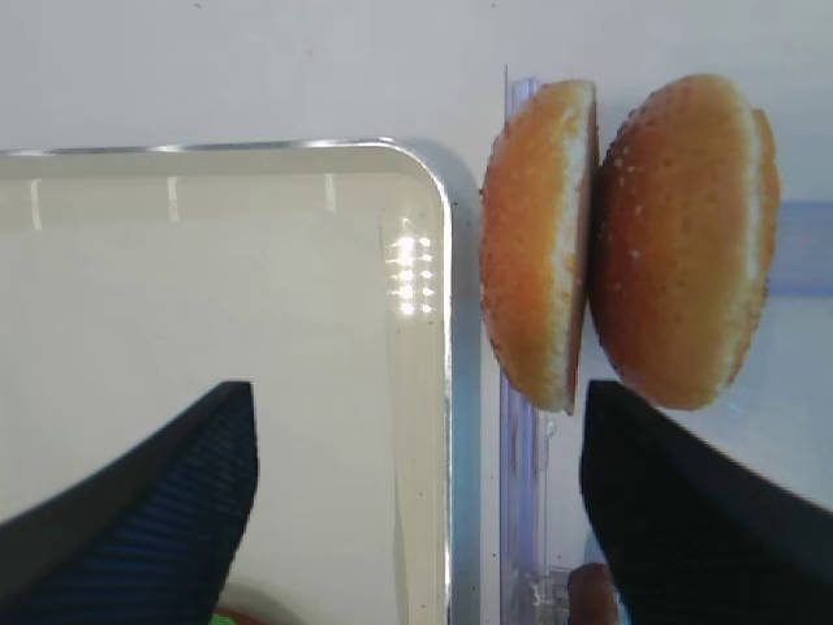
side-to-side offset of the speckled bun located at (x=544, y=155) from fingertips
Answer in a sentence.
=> Relative to the jaws, the side-to-side position of the speckled bun located at (x=544, y=155) is 0.030 m right.
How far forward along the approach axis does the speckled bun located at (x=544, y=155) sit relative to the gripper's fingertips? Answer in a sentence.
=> The along-axis distance from the fingertips to the speckled bun located at (x=544, y=155) works out to 0.044 m.
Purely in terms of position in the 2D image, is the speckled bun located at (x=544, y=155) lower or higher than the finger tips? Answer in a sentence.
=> In the 2D image, the speckled bun located at (x=544, y=155) appears higher than the finger tips.
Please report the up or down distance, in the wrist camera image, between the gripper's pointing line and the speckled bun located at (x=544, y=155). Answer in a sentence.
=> Aligning the fingers with the speckled bun located at (x=544, y=155), as seen in the wrist camera, takes a vertical move of 0.044 m up.
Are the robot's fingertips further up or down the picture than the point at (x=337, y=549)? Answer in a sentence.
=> In the picture, the robot's fingertips appear further up.
